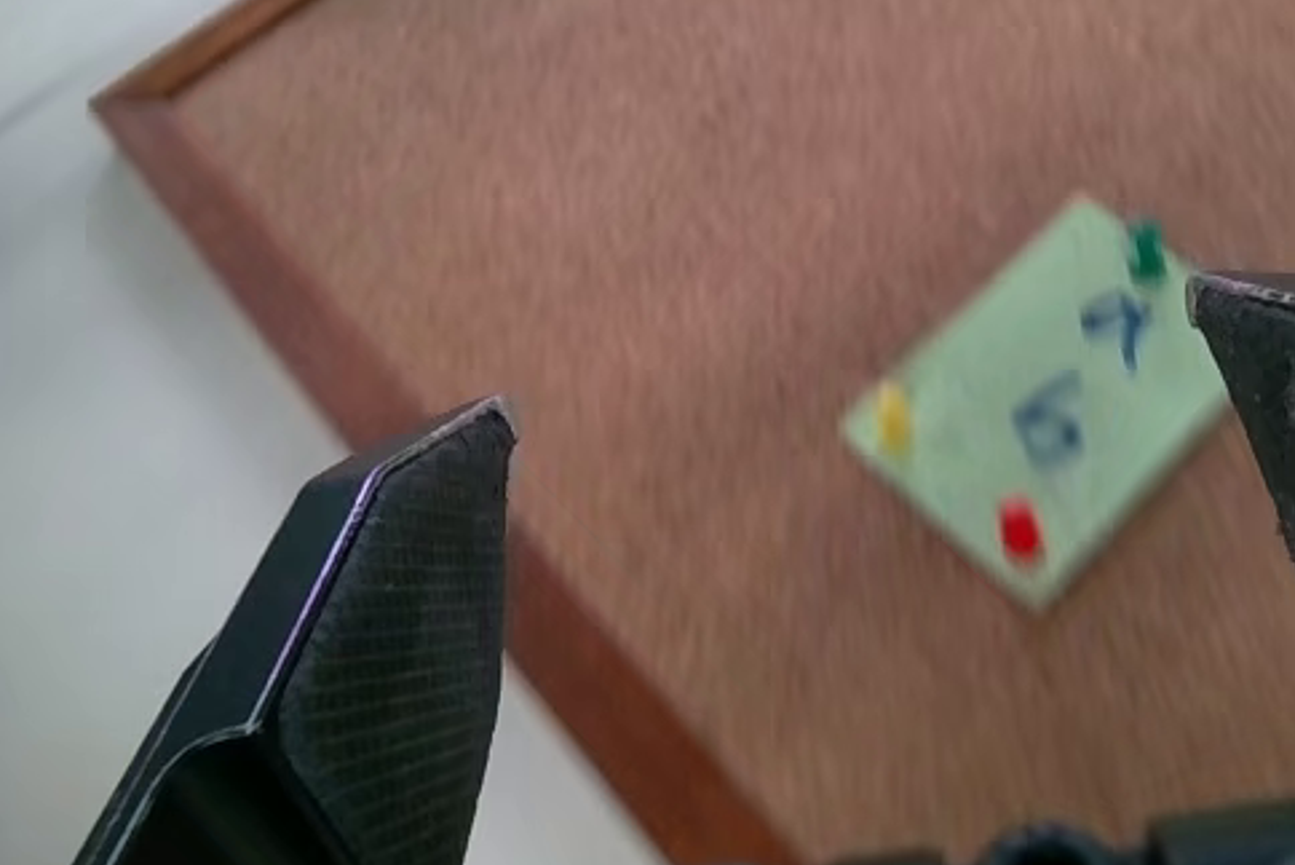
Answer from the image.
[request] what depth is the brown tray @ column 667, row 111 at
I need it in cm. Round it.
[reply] The brown tray @ column 667, row 111 sits about 28 cm away.
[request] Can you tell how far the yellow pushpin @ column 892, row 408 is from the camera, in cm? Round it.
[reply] Maybe 22 cm.
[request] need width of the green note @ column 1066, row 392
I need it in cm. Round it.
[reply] Approximately 5 cm.
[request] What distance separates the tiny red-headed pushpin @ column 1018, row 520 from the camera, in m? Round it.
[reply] It's roughly 0.20 m from the lens.
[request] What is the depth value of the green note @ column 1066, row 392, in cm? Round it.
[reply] Depth: 22 cm.
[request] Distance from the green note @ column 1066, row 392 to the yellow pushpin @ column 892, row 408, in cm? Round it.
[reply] approx 4 cm
